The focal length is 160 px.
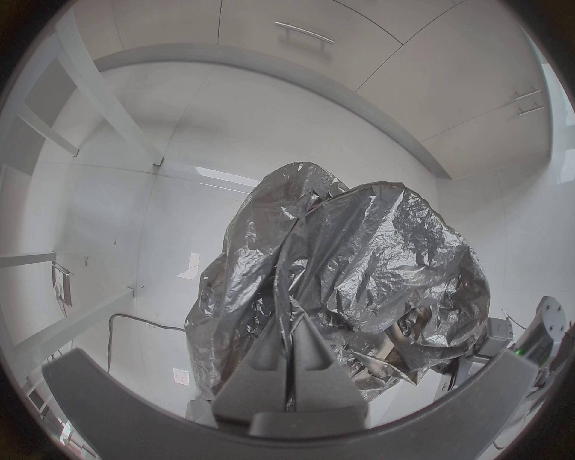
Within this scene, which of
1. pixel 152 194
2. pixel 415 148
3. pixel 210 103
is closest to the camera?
pixel 152 194

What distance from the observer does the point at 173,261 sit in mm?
304

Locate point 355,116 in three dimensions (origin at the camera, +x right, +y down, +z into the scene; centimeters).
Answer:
(27.3, -46.6, 51.2)

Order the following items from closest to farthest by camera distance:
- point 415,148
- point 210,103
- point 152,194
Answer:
point 152,194
point 210,103
point 415,148

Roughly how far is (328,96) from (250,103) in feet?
1.016

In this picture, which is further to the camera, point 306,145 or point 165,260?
point 306,145

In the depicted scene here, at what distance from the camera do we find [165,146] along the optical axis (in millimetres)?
304

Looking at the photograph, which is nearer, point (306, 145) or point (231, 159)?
point (231, 159)

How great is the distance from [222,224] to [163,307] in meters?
0.254

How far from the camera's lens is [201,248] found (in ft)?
1.077

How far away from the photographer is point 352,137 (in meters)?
0.492

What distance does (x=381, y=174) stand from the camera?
1.735 feet

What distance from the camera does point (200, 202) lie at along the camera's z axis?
332mm

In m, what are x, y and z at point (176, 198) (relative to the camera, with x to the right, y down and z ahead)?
(-0.264, -0.077, 0.314)

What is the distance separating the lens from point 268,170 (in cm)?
38.7

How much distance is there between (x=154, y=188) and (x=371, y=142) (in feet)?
2.426

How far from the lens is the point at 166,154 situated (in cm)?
30.6

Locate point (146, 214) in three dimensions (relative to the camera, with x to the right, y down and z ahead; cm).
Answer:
(-33.6, -3.9, 28.8)

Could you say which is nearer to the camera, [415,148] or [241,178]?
[241,178]

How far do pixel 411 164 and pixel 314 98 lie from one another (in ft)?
1.885

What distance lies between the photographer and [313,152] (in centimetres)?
43.3

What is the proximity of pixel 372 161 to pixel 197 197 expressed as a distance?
0.597 meters

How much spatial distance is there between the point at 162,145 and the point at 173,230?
0.230m
